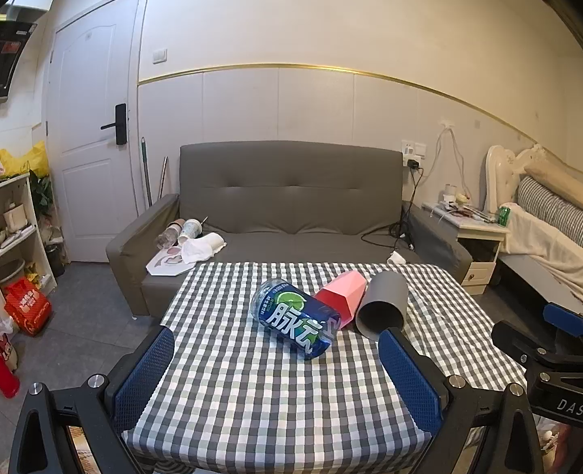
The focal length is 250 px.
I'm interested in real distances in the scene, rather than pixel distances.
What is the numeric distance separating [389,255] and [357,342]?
2.619 ft

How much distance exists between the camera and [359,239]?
1.19 meters

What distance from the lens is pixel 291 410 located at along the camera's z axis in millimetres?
221

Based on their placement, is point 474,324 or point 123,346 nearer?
point 474,324

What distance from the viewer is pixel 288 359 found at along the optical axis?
0.952 ft

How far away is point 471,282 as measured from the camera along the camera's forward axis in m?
1.21

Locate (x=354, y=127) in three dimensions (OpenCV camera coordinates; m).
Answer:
(0.343, -0.591, 1.226)

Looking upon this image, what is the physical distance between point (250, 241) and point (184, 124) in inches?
29.44

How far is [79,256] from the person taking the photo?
4.625 ft

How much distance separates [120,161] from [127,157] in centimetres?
6.5

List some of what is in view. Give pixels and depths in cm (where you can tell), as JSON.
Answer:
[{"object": "pink faceted cup", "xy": [344, 296], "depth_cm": 32.7}, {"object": "grey cup", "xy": [382, 306]}, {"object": "checked tablecloth", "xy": [268, 397], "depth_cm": 23.5}, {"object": "blue drink bottle", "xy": [294, 318], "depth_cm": 28.6}, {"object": "grey sofa", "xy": [289, 211], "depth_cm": 122.9}]

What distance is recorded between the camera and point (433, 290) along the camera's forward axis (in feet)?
1.47

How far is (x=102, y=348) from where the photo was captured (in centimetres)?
78.3

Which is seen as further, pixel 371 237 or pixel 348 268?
pixel 371 237

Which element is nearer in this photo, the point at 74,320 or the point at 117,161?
the point at 74,320

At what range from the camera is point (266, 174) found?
47.18 inches

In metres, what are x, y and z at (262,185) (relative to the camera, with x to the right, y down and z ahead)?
(-0.141, -0.255, 1.205)

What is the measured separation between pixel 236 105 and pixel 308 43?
533 mm
